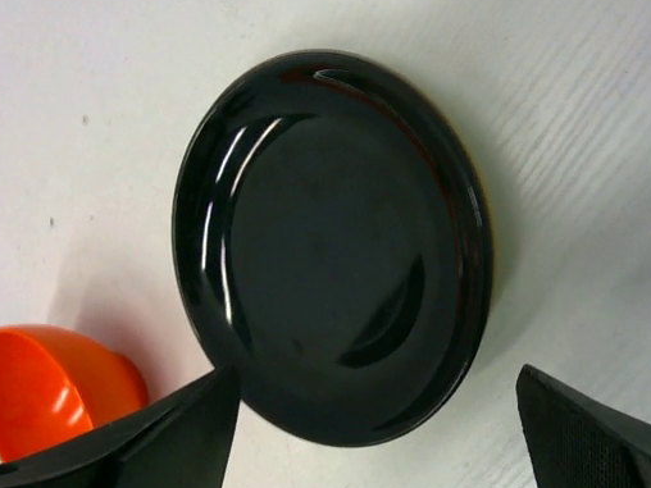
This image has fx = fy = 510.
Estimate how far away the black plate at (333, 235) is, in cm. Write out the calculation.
Physical size ≈ 15.2 cm
Edge pixels: (332, 53), (332, 443)
Apparent size = 443 − 53 = 390 px
Depth = focal length × physical size / apparent size = 510 × 15.2 / 390 = 19.9 cm
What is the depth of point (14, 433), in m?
0.301
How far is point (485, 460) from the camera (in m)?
0.213
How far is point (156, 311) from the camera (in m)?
0.286
